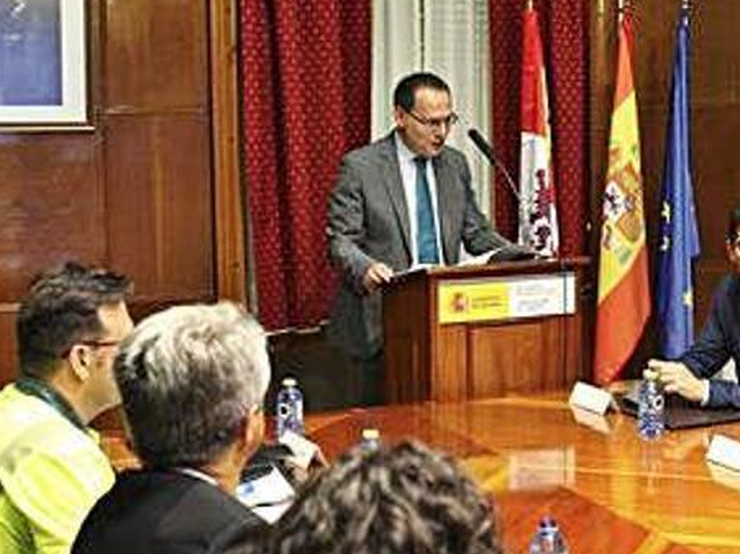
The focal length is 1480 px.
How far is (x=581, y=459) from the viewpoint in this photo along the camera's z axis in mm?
3093

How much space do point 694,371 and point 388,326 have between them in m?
0.84

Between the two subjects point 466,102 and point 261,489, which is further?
point 466,102

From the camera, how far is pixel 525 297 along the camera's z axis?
387cm

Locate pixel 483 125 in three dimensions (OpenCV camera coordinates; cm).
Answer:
(42, -56, 541)

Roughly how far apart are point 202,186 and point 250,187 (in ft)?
0.52

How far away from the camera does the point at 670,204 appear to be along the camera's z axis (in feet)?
17.5

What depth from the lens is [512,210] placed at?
5385 millimetres

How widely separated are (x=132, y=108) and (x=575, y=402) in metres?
1.99

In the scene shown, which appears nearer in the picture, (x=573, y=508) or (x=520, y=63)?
(x=573, y=508)

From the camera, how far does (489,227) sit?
4.71m

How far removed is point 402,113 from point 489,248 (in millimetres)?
507

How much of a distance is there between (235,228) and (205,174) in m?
0.21

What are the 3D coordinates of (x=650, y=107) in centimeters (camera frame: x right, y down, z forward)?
(107, -65, 557)

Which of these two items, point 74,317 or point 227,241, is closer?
point 74,317

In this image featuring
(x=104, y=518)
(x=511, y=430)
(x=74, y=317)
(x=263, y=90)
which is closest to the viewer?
(x=104, y=518)

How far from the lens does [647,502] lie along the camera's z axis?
9.05 ft

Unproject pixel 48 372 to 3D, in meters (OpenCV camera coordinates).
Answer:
(-0.54, 0.16, 2.54)

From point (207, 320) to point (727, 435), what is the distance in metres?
1.62

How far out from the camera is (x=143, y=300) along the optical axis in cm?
498

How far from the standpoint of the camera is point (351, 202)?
453 centimetres

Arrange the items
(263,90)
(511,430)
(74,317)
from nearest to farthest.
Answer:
(74,317) < (511,430) < (263,90)

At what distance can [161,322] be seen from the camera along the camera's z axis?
203 centimetres
